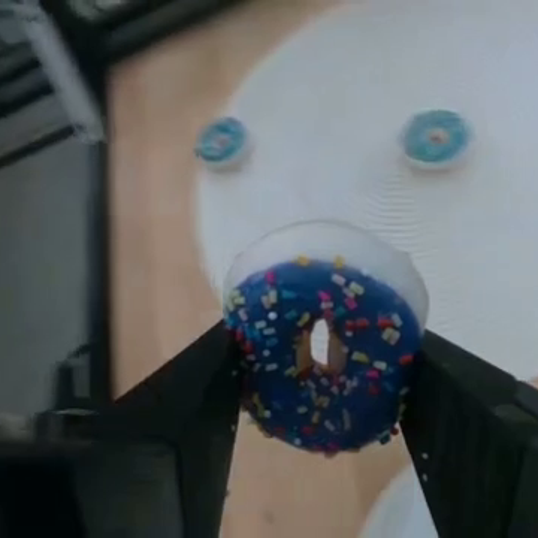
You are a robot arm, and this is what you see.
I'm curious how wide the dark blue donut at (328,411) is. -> About 4 cm
